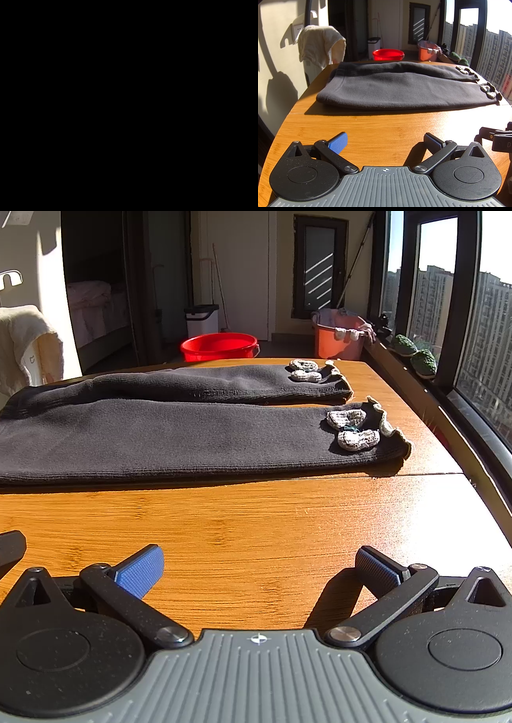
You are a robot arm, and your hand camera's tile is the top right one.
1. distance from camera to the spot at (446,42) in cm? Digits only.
192.5
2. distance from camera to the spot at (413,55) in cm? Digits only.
215.1
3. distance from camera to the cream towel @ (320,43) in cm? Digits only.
35.1
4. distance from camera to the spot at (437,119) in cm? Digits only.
18.7
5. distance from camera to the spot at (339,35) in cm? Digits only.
37.8
